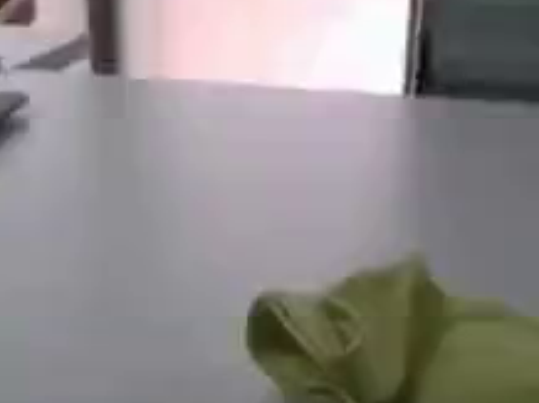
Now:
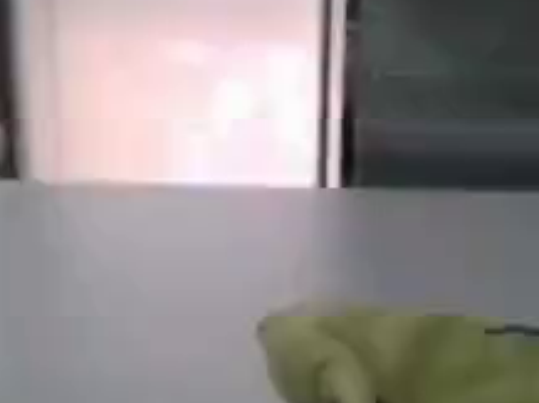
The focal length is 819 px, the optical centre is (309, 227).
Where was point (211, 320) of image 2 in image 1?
[236, 188]
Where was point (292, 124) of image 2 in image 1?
[383, 53]
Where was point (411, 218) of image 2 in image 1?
[452, 121]
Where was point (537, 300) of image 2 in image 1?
out of view
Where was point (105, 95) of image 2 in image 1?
[202, 18]
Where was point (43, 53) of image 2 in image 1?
out of view
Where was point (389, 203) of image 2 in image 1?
[434, 108]
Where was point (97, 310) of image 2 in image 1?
[137, 175]
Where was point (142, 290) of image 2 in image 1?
[180, 162]
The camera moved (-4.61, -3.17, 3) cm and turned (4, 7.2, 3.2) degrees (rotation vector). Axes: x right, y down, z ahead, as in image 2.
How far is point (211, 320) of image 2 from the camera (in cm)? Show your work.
Same point in image 1: (236, 188)
Lens distortion: small
Corrected for the turn = (236, 188) rotated by (-4, -7.2, -3.2) degrees = (130, 252)
Shift in x = 130 − 211 = -81 px
Pixels from centre = 130 − 309 = -179 px
Depth = (focal length × move right − pixels from centre × move ahead) ÷ shift = (819 × (-4.61) − (-179) × 3) ÷ (-81) = (-3775.59 − (-537)) ÷ (-81) = -3238.59 ÷ (-81) = 40.0 cm
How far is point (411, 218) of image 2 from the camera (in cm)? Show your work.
Same point in image 1: (452, 121)
Lens distortion: small
Corrected for the turn = (452, 121) rotated by (-4, -7.2, -3.2) degrees = (343, 175)
Shift in x = 343 − 411 = -68 px
Pixels from centre = 343 − 309 = 34 px
Depth = (focal length × move right − pixels from centre × move ahead) ÷ shift = (819 × (-4.61) − 34 × 3) ÷ (-68) = (-3775.59 − 102) ÷ (-68) = -3877.59 ÷ (-68) = 57.0 cm
